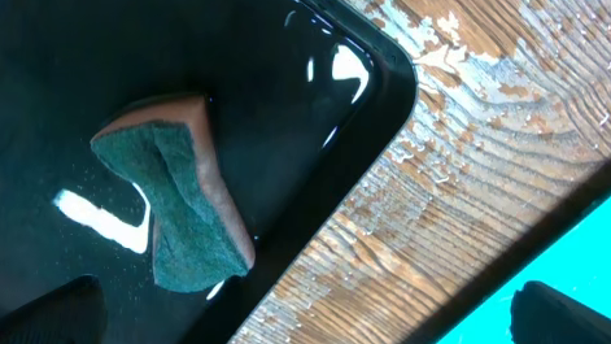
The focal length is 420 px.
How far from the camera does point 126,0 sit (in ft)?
0.607

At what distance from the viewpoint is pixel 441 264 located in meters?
0.264

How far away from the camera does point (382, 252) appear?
0.256 m

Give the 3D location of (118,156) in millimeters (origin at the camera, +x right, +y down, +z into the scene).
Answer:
(-81, -7, 184)

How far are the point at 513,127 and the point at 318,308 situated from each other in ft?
0.518

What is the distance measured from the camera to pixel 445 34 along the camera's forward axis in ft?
0.681

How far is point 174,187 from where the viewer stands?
191mm

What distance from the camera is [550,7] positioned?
0.679 ft

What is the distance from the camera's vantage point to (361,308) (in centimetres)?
27.1

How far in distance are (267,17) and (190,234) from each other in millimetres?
108

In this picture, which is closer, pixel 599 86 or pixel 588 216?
pixel 599 86

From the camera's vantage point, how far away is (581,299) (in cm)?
28.5

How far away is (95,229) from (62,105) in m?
0.069

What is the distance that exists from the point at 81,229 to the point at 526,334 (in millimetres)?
217

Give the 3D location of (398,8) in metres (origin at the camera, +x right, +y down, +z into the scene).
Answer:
(0.045, -0.080, 0.201)

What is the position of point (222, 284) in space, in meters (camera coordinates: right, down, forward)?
(-0.049, 0.066, 0.251)

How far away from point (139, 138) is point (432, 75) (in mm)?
146

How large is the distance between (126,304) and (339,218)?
0.439 ft

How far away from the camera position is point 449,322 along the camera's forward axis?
0.284 metres

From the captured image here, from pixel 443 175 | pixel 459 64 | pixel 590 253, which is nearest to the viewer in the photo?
pixel 459 64

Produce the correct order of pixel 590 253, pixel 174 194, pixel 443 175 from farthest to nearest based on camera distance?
pixel 590 253, pixel 443 175, pixel 174 194

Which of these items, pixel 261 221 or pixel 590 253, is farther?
pixel 590 253

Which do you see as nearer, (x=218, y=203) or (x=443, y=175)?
(x=218, y=203)
